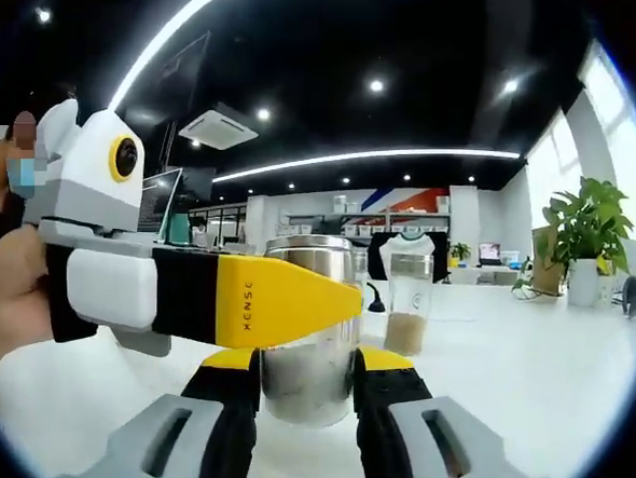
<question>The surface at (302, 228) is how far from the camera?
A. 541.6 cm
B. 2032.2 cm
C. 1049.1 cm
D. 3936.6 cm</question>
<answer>A</answer>
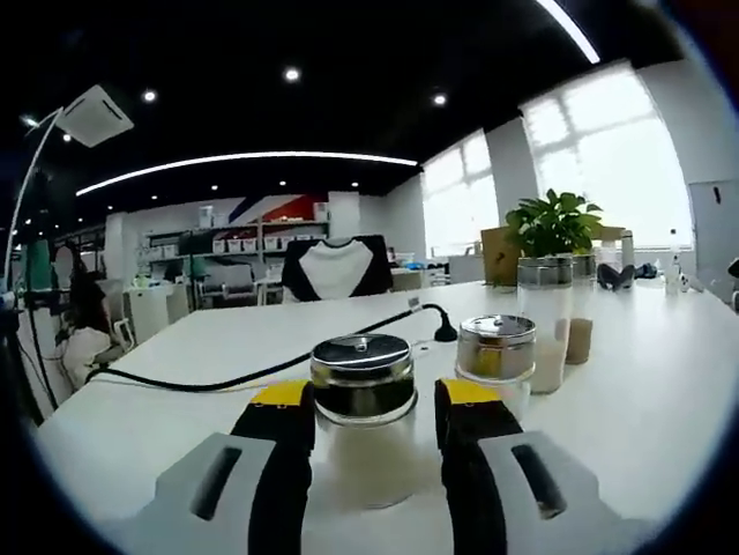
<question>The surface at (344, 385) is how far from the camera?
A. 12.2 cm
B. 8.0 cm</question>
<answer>B</answer>
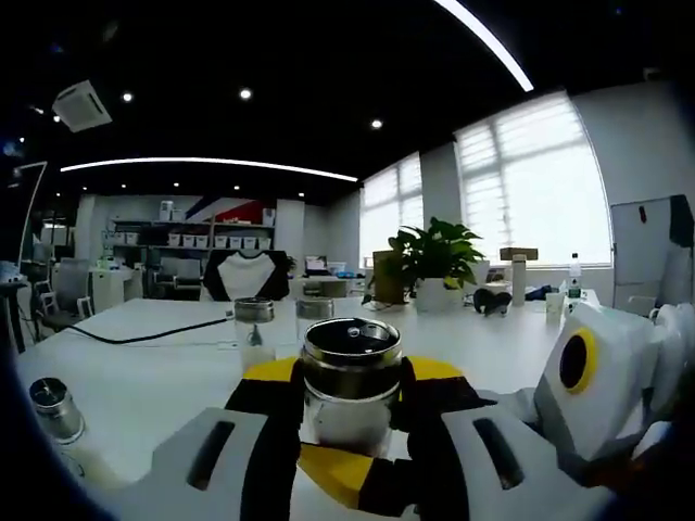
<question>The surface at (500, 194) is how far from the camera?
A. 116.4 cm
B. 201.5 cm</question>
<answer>B</answer>
